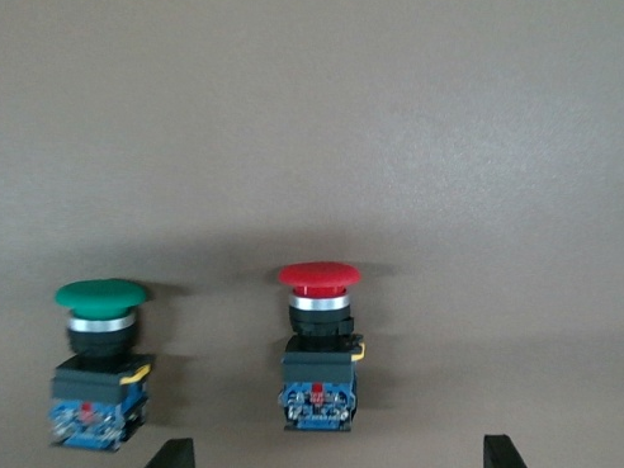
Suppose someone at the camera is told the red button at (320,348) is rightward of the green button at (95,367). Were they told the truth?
yes

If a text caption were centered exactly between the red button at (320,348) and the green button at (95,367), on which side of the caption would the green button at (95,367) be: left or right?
left

